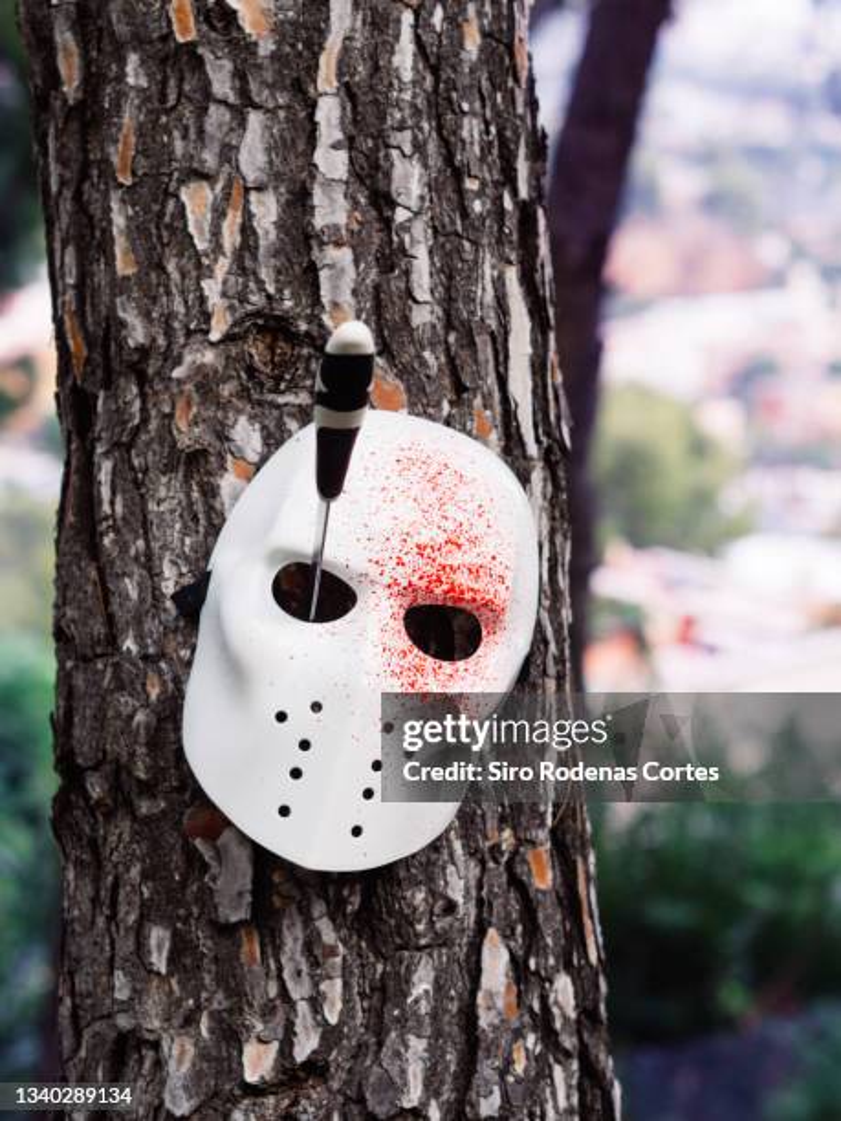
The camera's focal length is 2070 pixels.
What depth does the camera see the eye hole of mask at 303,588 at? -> 110 centimetres
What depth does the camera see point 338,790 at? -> 105 centimetres
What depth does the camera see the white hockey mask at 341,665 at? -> 105 centimetres
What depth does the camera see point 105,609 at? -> 110 centimetres
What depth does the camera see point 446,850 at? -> 108 centimetres
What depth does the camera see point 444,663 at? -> 108 centimetres
